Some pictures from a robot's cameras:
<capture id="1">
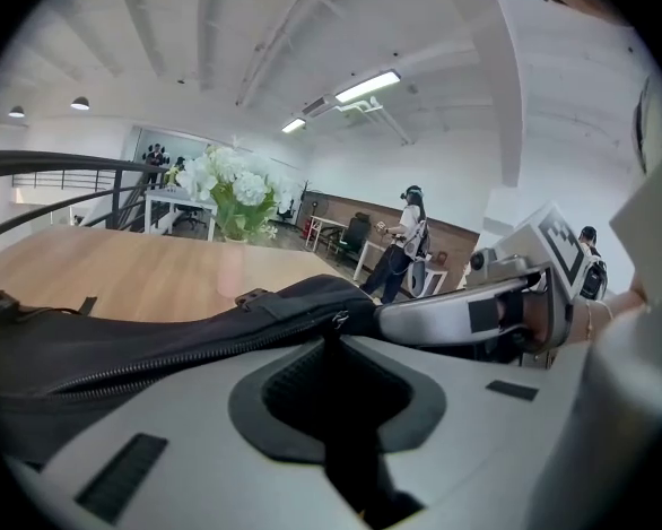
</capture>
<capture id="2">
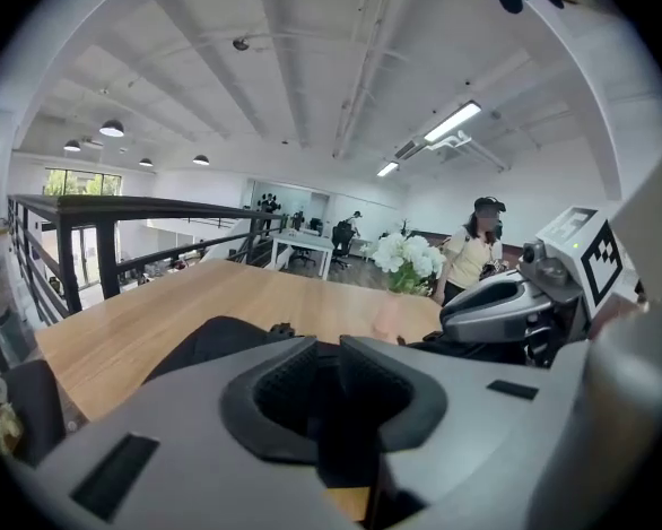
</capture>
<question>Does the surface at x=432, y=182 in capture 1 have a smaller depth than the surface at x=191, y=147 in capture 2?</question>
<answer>Yes.</answer>
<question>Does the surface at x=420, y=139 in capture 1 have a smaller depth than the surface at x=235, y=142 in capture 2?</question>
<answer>Yes.</answer>
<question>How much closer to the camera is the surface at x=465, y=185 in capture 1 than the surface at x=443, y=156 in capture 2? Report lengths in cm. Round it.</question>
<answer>90 cm.</answer>
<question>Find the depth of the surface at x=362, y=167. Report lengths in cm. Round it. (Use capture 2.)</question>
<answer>502 cm.</answer>
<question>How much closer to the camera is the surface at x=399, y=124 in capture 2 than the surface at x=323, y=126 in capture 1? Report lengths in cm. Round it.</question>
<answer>88 cm.</answer>
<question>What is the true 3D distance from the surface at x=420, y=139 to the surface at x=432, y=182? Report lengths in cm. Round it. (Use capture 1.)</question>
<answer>94 cm.</answer>
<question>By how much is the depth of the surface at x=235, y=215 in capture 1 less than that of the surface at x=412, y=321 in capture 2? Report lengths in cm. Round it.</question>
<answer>35 cm.</answer>
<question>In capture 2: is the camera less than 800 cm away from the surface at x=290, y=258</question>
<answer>Yes.</answer>
